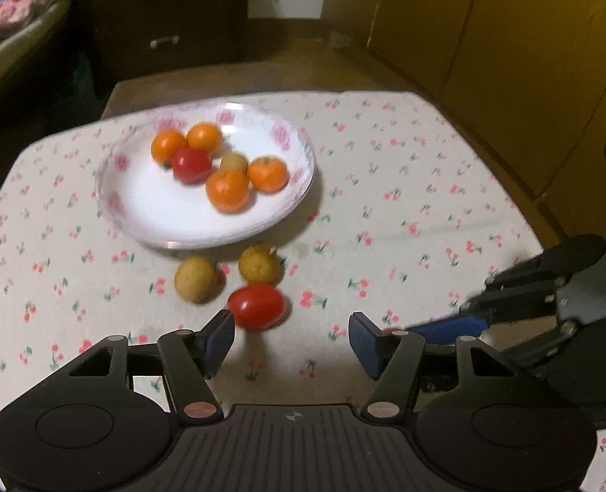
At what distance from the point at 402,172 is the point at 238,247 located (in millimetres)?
188

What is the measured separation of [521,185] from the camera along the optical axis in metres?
0.623

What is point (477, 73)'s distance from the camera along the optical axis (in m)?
0.624

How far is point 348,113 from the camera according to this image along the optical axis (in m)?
0.358

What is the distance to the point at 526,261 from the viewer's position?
6.38 inches

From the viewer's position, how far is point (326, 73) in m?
1.047

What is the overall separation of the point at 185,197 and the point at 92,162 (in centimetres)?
13.7

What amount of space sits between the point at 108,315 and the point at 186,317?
5.8 centimetres

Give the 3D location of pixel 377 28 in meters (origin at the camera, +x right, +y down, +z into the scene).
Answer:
(0.275, -0.786, 0.903)

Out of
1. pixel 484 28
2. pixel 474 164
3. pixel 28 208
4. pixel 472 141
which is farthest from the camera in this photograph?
pixel 472 141

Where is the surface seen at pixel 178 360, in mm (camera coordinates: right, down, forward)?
(-38, 35, 85)

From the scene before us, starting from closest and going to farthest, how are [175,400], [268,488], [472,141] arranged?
[268,488] → [175,400] → [472,141]

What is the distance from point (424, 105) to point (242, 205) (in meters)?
0.332

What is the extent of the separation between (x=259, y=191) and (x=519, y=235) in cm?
27.3

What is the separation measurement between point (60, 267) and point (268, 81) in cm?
38.2

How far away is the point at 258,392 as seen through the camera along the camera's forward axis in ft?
0.563

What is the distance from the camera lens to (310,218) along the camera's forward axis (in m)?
0.256

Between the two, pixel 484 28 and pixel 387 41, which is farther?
pixel 387 41

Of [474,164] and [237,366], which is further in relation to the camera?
[474,164]

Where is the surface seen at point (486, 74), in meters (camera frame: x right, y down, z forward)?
(0.469, -0.436, 0.600)

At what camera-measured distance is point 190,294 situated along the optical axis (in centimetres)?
18.6

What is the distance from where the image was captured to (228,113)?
0.293 meters

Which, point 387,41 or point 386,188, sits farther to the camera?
point 387,41
